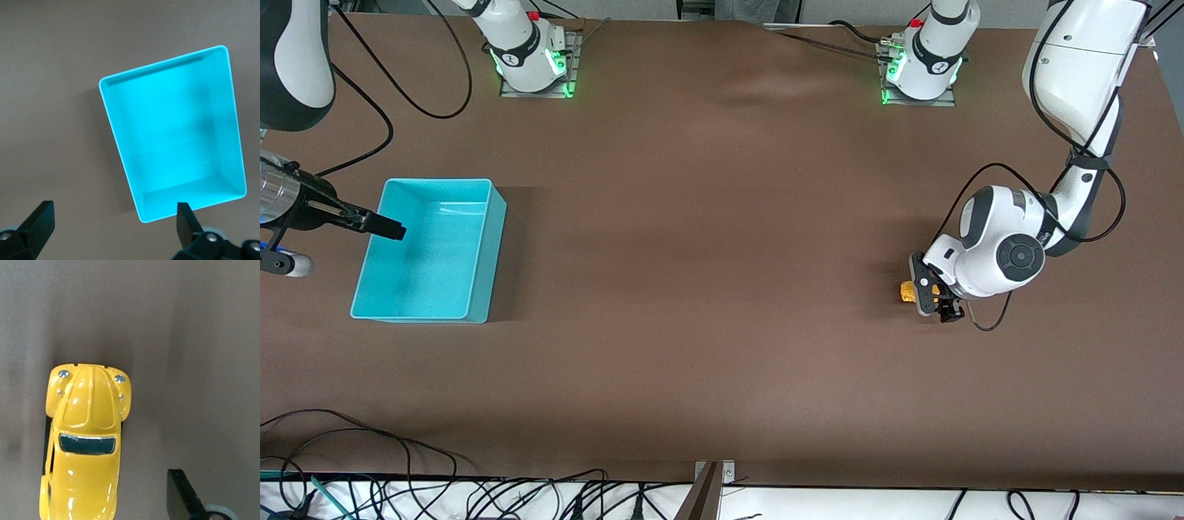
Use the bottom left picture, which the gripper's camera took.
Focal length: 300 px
Q: Euclidean distance, fingertips → the tiny yellow-orange toy beetle car located at (84, 454) (millimetres)? Leave out the unit.
A: 22
